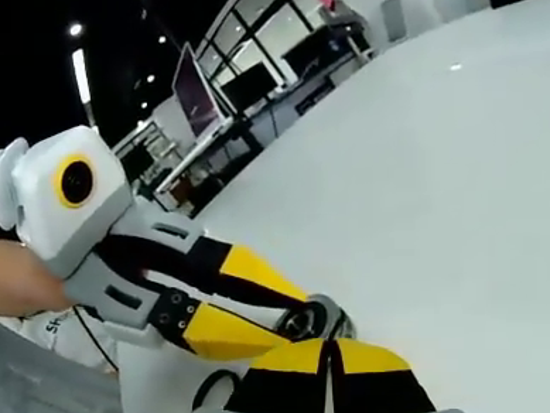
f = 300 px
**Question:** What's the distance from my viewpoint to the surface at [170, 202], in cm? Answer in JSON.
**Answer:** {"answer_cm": 351}

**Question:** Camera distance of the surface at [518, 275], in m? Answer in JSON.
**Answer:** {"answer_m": 0.09}

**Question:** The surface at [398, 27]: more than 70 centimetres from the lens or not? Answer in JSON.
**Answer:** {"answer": true}

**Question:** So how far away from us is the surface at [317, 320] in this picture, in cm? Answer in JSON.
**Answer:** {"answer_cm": 13}

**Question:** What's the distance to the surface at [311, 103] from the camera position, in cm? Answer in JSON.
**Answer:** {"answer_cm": 196}

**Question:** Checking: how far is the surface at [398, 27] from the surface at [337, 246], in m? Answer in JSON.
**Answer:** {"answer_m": 2.06}

